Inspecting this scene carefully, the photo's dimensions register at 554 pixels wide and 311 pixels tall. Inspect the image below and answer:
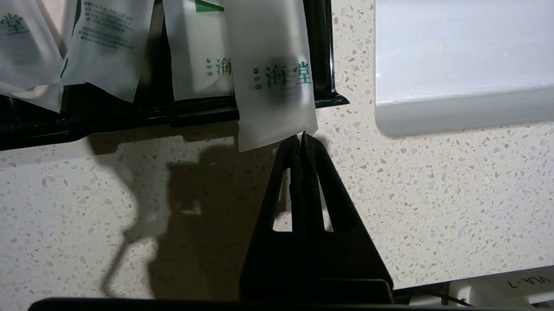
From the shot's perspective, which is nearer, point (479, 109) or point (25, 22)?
point (25, 22)

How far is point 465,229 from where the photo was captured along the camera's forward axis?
223 mm

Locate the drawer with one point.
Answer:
(455,112)

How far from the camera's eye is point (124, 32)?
135 millimetres

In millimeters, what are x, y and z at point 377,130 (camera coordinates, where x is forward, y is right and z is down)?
(195, 69, -20)

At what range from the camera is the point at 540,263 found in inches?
9.51

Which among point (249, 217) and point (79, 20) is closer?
point (79, 20)

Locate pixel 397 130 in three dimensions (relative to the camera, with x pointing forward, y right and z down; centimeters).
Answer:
(20.6, 8.8, -2.2)

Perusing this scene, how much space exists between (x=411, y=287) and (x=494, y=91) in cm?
26.0

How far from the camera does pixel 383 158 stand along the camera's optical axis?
0.201 metres

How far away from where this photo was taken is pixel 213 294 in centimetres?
21.2

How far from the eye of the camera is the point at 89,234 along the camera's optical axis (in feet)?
0.624

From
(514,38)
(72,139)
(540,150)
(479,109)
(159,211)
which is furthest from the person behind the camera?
(514,38)

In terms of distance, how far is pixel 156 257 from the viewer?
0.657 feet

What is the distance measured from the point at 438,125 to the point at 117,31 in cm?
22.0

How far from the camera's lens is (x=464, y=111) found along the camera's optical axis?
0.266m

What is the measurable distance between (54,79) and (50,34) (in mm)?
21

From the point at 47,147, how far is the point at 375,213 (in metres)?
0.224
